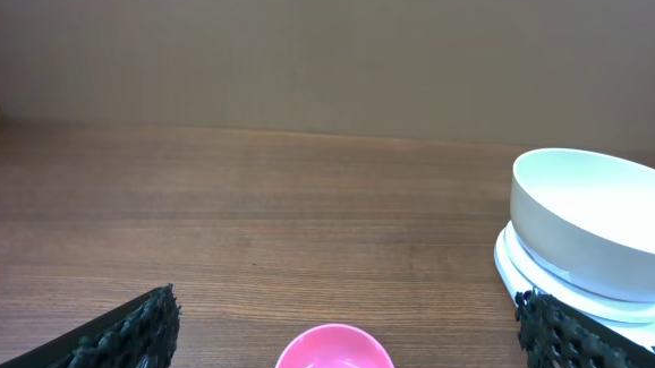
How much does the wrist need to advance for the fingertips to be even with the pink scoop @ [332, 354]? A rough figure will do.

9 centimeters

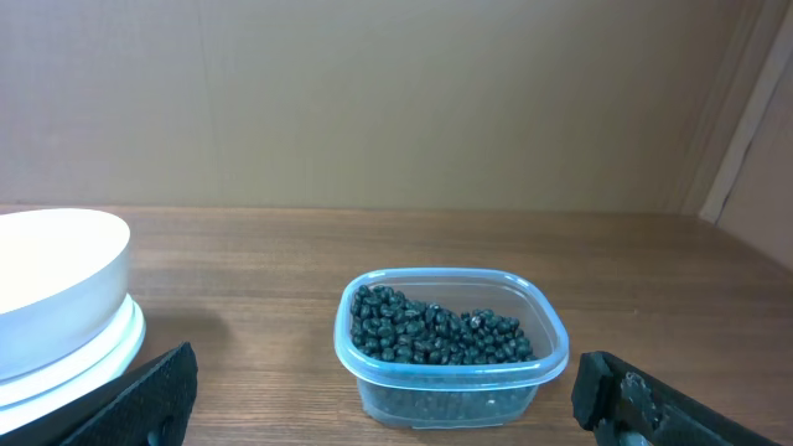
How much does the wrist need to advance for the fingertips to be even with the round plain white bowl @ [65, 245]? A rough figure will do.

24 centimeters

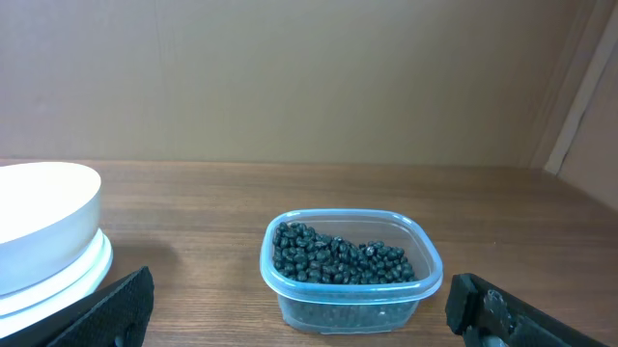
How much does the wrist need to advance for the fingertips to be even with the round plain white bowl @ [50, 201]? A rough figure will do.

24 centimeters

